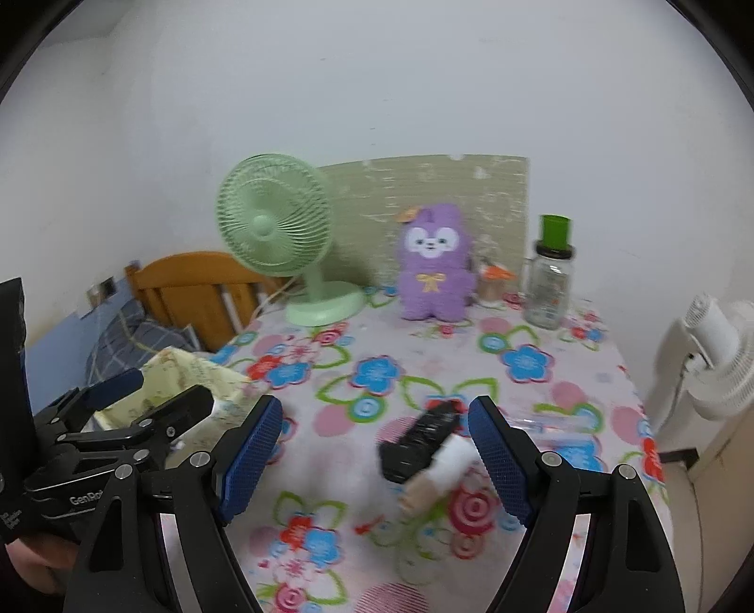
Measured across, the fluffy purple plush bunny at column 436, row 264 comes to 12.6 cm.
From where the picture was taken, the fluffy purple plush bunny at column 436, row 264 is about 47.7 cm away.
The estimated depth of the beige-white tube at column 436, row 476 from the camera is 22.9 cm.
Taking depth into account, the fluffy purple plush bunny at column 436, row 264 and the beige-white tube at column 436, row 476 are 34.6 cm apart.
